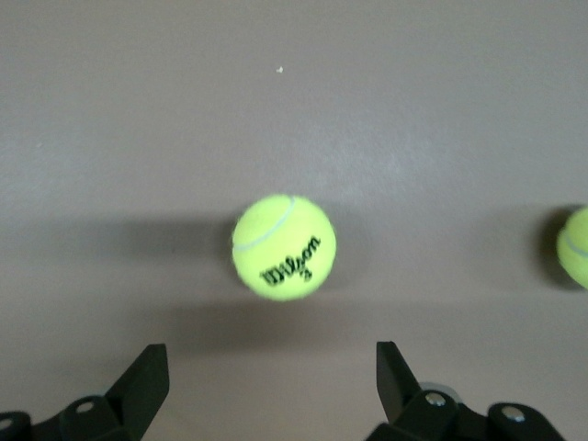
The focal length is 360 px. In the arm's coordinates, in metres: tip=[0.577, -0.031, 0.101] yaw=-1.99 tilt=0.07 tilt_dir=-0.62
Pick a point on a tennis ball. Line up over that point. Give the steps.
Tennis ball: pixel (285, 243)
Where the gripper would land: (278, 295)
Offset right in the image ≈ 0.005 m
Offset up in the image ≈ 0.045 m
Image right, in the arm's axes = (cos(yaw), sin(yaw)) = (cos(-1.99), sin(-1.99)) = (-0.407, -0.913)
Image up, in the arm's axes = (-sin(yaw), cos(yaw)) = (0.913, -0.407)
Move = offset right × image right + offset up × image up = 0.005 × (-0.407, -0.913) + 0.045 × (0.913, -0.407) = (0.039, -0.023) m
New position = tip + move = (0.577, -0.031) + (0.039, -0.023) = (0.616, -0.054) m
Distance to move = √(0.039² + (-0.023)²) = 0.045 m
Lined up before the move (within 0.02 m)? 0.045 ≥ 0.02, so no
